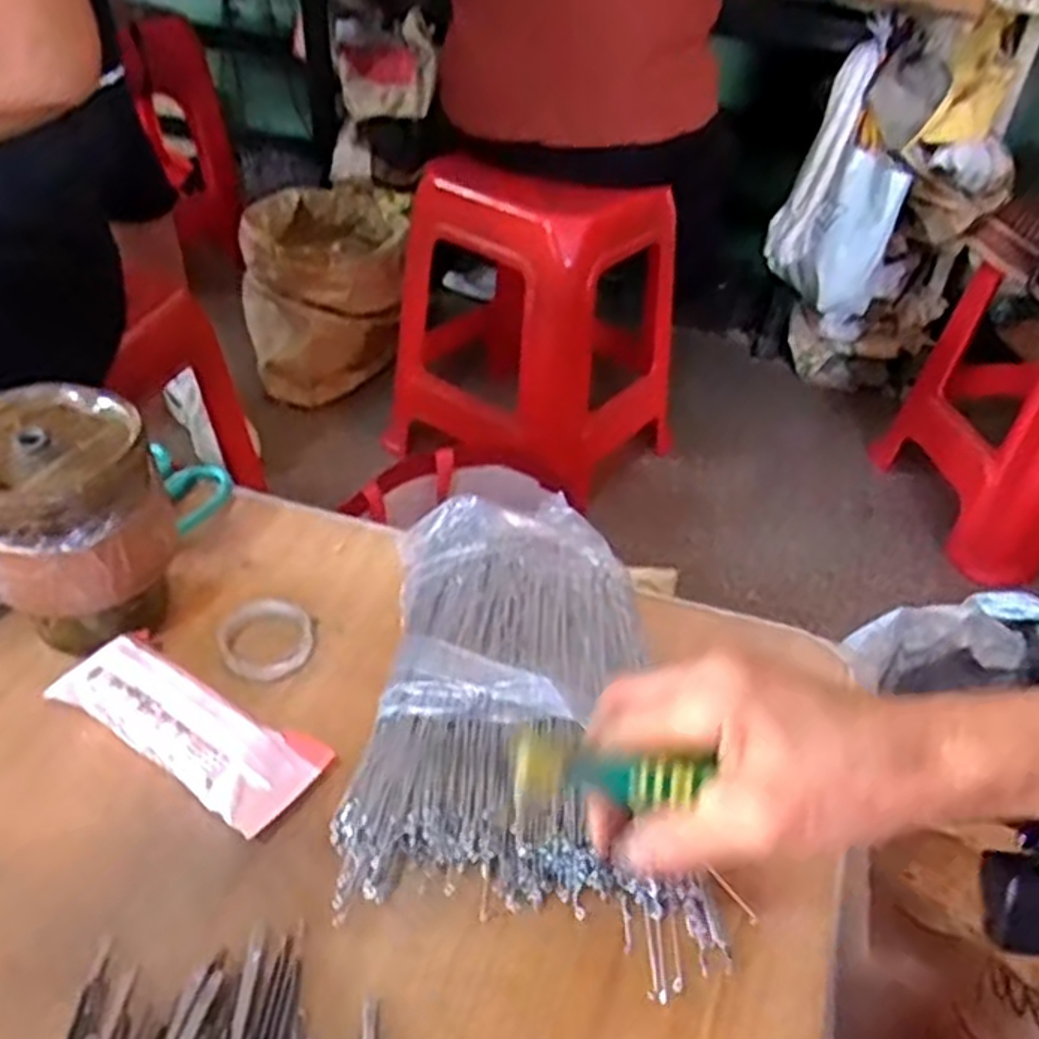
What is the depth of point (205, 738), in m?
0.41
